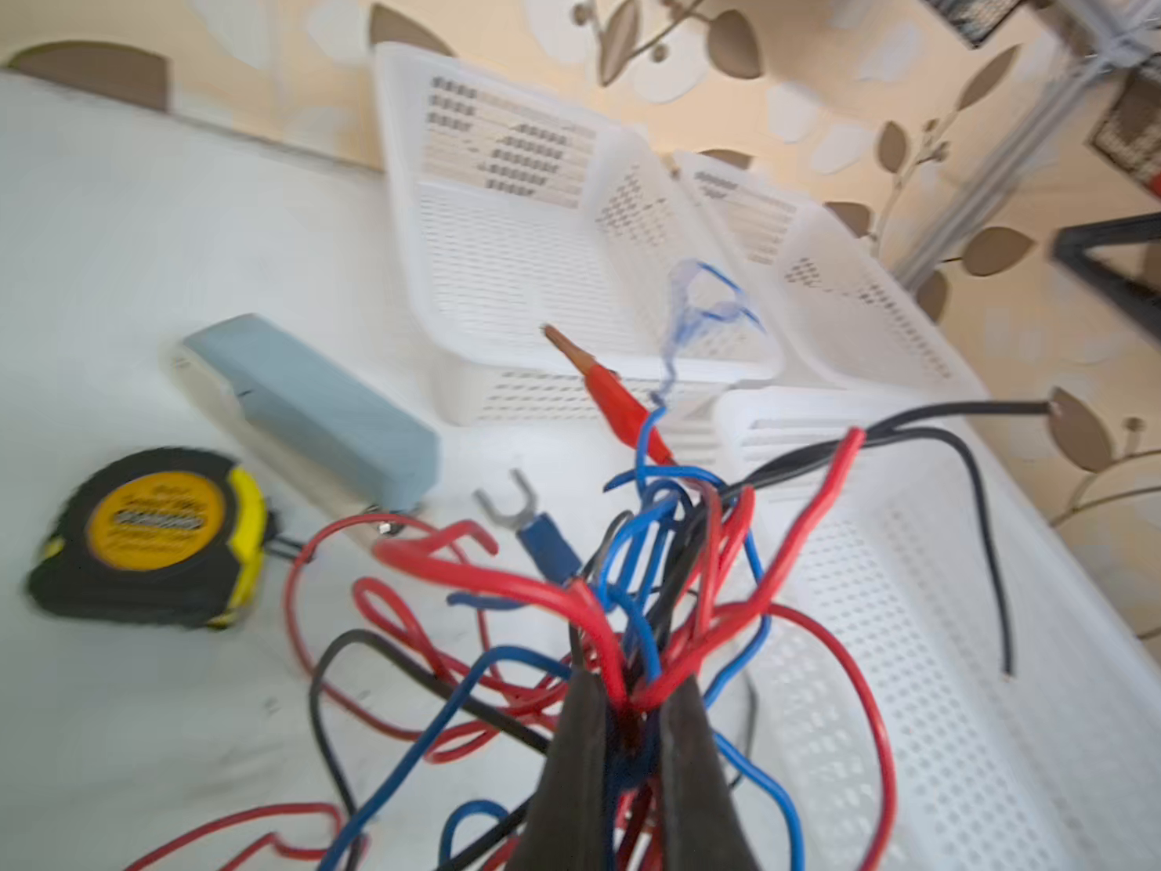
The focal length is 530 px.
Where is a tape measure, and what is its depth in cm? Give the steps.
Position in the image: (156, 540)
Edge pixels: (141, 622), (157, 449)
Size in the image = sqrt((157 - 141)**2 + (622 - 449)**2) = 174 px
Actual size ~ 6.9 cm
Depth = focal length * actual size / size in the image = 530 * 6.9 / 174 = 21.0 cm
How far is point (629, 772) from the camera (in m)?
0.079
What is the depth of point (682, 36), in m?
0.526
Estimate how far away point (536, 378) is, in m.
0.307
